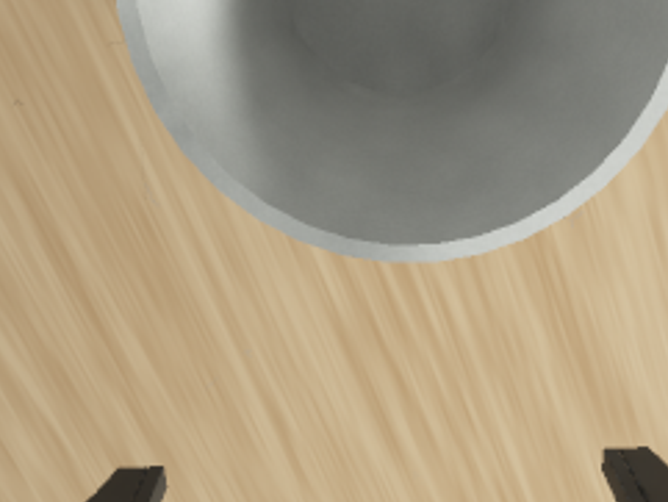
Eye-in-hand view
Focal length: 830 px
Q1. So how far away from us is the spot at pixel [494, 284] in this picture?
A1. approx. 8.6 in

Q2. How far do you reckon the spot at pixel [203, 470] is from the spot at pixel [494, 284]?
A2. approx. 3.9 in

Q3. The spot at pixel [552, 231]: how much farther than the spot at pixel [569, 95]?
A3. approx. 2.6 in

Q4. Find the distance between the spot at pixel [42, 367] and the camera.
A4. approx. 9.2 in

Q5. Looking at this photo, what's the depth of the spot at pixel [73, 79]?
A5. approx. 8.1 in

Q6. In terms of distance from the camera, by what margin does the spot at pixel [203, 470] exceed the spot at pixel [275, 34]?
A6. approx. 2.4 in

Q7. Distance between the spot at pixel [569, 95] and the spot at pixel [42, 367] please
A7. approx. 6.3 in

